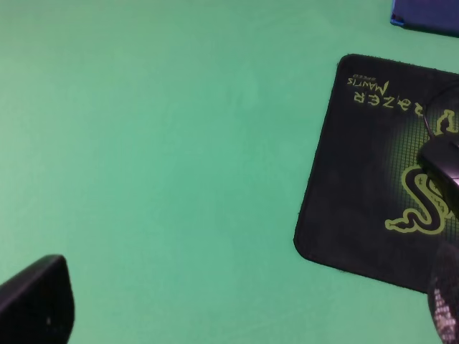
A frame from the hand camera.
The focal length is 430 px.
With the gripper as reference, the green snake-shaped logo sits to the right.
Measured against the claw, the glossy black mouse lies right.
Along the camera's viewing axis, the green snake-shaped logo is 377mm out.
The forward offset of the glossy black mouse from the gripper's fingertips along the gripper's axis is 288mm.
